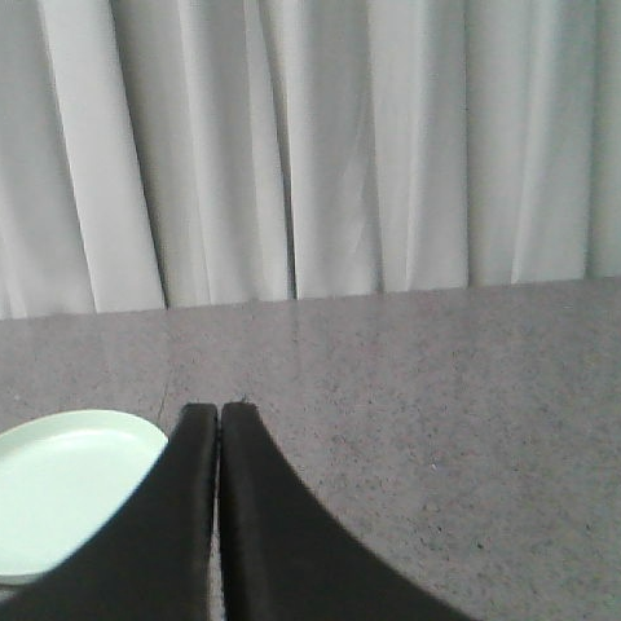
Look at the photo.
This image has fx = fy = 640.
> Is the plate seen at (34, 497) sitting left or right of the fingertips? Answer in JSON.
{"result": "left"}
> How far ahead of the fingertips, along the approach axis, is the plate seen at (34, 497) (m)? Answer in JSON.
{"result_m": 0.300}
